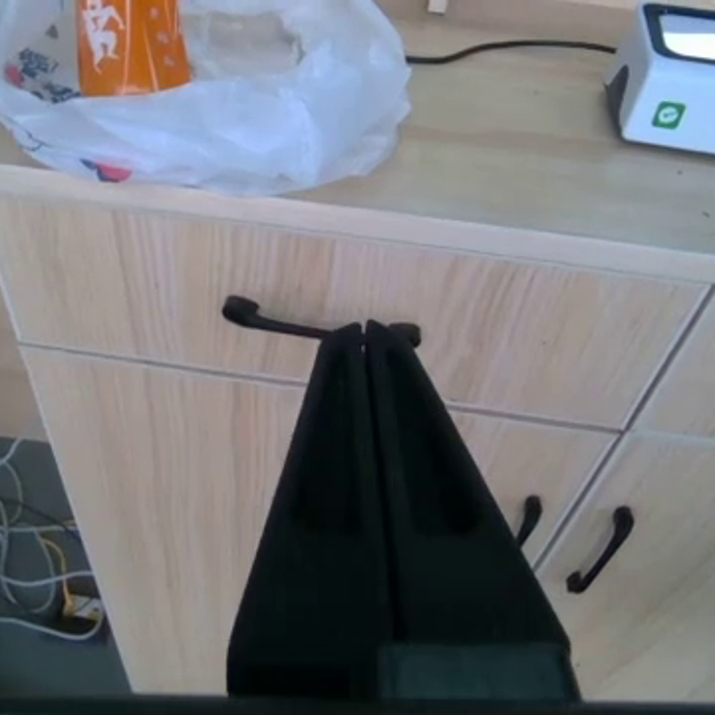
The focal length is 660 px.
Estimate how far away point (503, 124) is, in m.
0.456
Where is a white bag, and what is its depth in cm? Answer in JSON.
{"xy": [288, 110], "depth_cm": 30.2}
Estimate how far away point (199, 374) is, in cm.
46.7
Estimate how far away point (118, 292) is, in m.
0.424
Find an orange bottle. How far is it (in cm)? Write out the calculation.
Position in the image: (134, 62)
Opposite edges: (77, 49), (183, 44)
Size in the image = √((183 - 77)² + (49 - 44)²) = 106 px
Physical size ≈ 5.9 cm
Depth = focal length × physical size / size in the image = 660 × 5.9 / 106 = 36.7 cm
